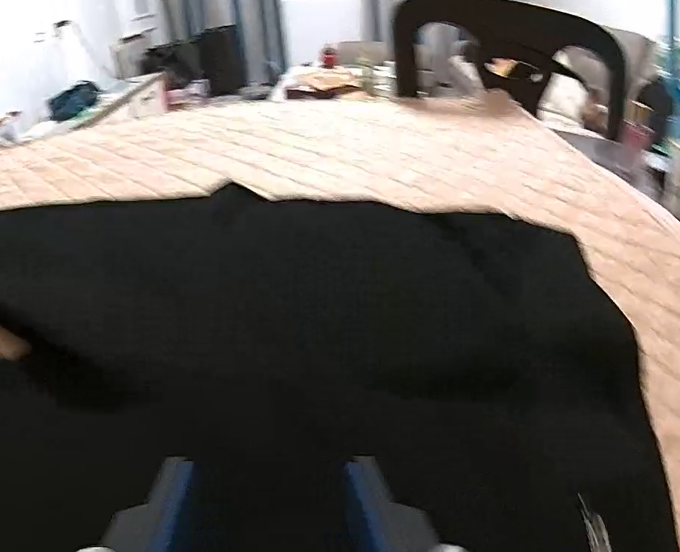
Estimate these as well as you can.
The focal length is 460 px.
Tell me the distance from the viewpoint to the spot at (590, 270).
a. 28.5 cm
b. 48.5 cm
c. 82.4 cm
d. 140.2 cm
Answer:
a.
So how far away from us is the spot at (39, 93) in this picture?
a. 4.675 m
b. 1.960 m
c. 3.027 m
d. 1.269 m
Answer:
b.
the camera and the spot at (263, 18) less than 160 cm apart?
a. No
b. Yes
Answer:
a.
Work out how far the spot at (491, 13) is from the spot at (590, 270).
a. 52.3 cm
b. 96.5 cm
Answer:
a.
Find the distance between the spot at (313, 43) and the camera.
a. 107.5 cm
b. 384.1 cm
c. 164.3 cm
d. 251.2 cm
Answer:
b.
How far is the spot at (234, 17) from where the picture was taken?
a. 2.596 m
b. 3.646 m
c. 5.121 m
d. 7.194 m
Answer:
b.
